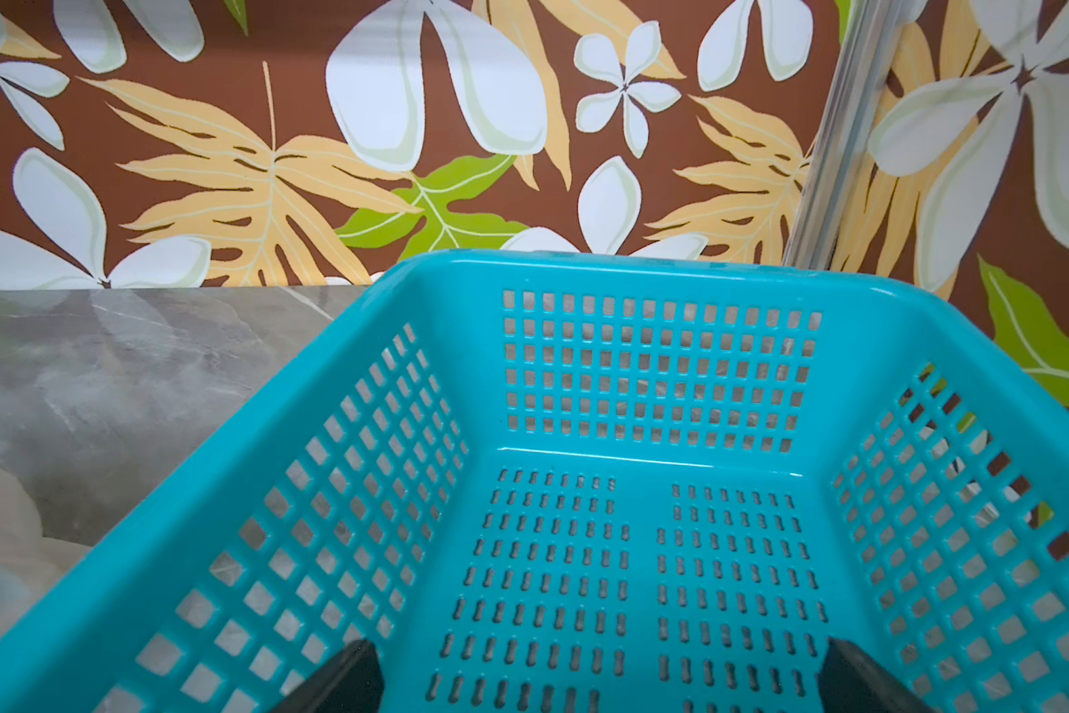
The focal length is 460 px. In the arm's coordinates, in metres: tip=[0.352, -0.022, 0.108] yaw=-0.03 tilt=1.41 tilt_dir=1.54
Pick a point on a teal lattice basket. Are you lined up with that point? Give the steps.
Teal lattice basket: pixel (654, 280)
Going straight down, the gripper lands: below the picture
Error right in the picture ≈ 0.027 m
Error up in the picture ≈ 0.176 m
Picture right, in the arm's axes = (cos(yaw), sin(yaw)) = (cos(-0.03), sin(-0.03)) = (1.000, -0.030)
Picture up, in the arm's axes = (-sin(yaw), cos(yaw)) = (0.030, 1.000)
Move = error right · picture right + error up · picture up = 0.027 · (1.000, -0.030) + 0.176 · (0.030, 1.000) = (0.032, 0.175) m
Goal = tip + move = (0.352, -0.022) + (0.032, 0.175) = (0.384, 0.153) m
Length of the move = √(0.032² + 0.175²) = 0.178 m
Lined up (within 0.02 m)? 0.178 ≥ 0.02, so no
